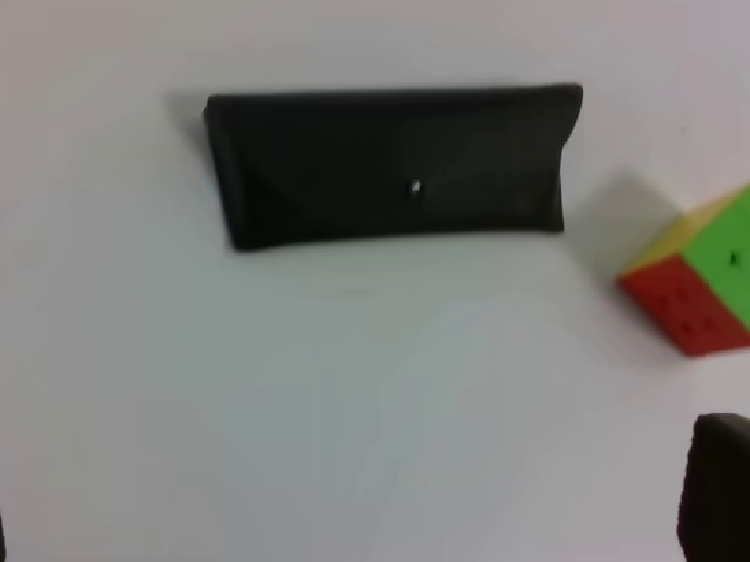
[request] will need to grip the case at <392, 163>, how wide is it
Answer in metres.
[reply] 0.064
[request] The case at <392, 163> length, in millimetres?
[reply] 159
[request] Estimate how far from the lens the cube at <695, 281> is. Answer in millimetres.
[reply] 355
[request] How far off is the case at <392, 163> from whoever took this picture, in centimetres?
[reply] 37.1
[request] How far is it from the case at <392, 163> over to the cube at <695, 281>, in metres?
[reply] 0.138
